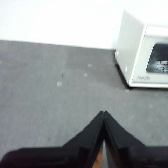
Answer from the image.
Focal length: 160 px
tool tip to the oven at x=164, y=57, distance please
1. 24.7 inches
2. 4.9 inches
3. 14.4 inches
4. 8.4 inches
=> 3.
